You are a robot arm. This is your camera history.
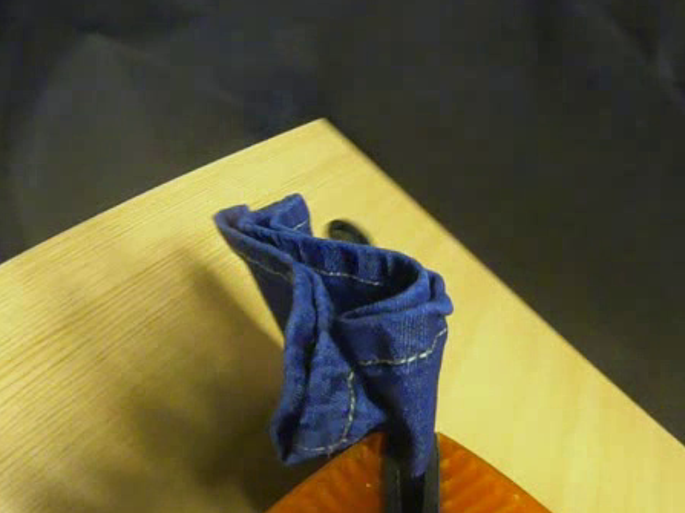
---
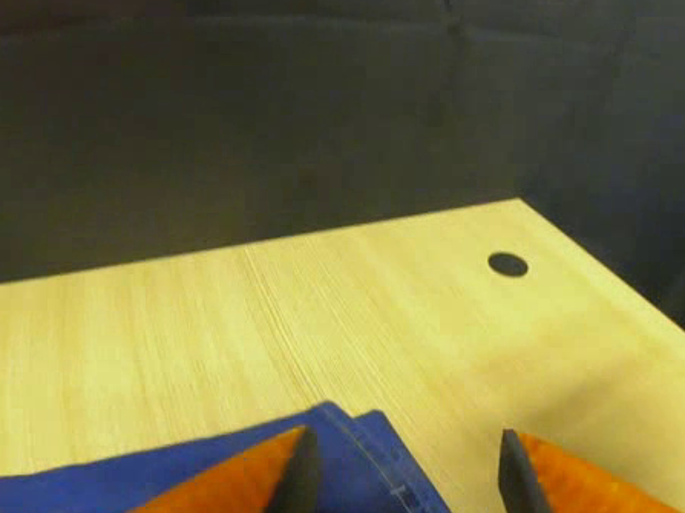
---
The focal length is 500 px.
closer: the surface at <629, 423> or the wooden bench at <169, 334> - The surface at <629, 423>.
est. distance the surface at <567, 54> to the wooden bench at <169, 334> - 59 centimeters.
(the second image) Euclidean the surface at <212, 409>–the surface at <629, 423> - 41 centimeters.
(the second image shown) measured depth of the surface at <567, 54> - 48 centimeters.
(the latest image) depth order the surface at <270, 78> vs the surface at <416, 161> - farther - The surface at <416, 161>.
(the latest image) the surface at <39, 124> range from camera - 41 centimeters.
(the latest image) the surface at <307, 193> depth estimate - 61 centimeters.
